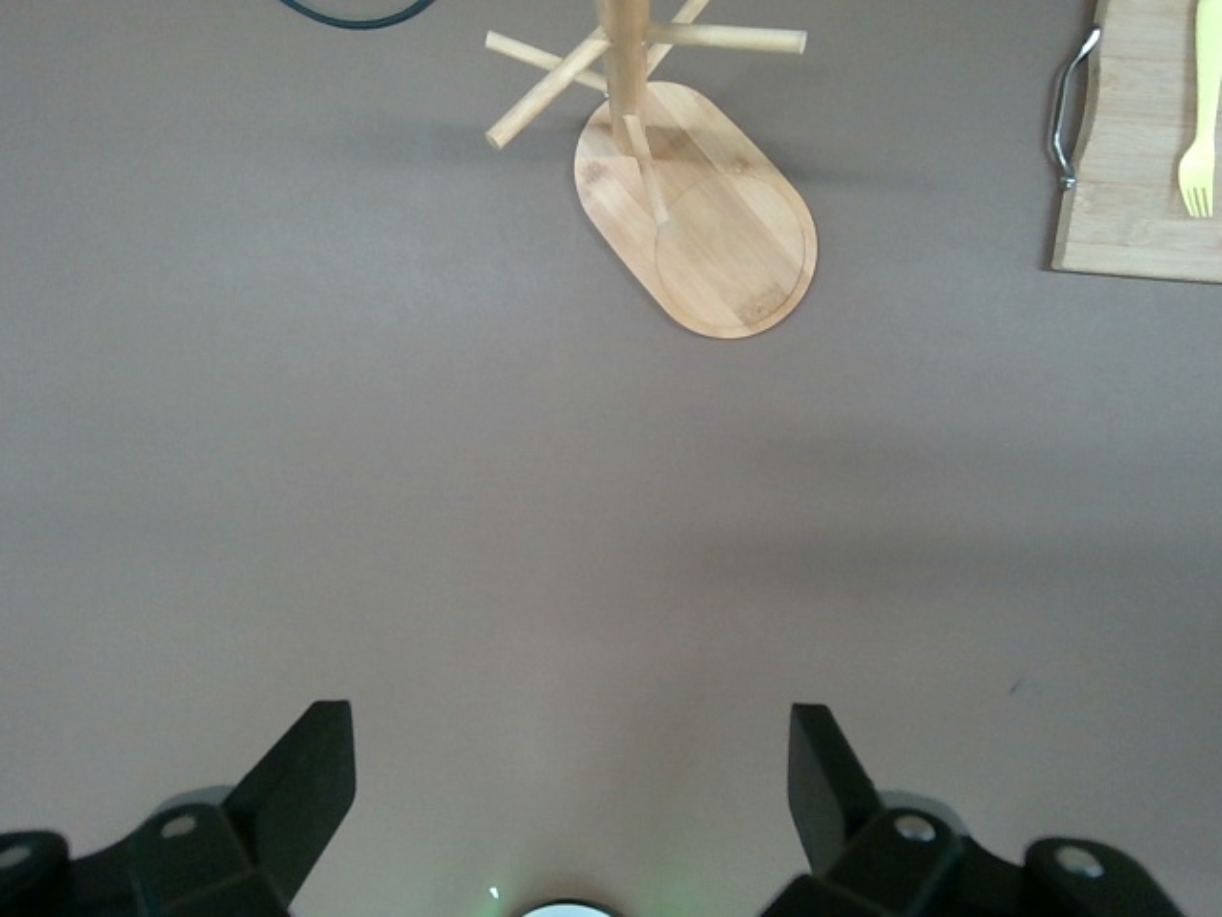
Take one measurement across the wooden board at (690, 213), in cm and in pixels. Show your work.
Physical size ≈ 13.5 cm
Edge pixels: (629, 267), (760, 152)
Size in pixels = √((760 - 629)² + (267 - 152)²) = 174 px
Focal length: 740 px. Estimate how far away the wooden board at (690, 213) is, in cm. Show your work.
Distance = focal length × physical size / size in pixels = 740 × 13.5 / 174 = 57.4 cm
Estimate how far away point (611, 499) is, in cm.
63.7
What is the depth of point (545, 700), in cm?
67.1
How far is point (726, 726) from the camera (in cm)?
67.0
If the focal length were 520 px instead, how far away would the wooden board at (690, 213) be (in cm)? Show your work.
Distance = focal length × physical size / size in pixels = 520 × 13.5 / 174 = 40.3 cm
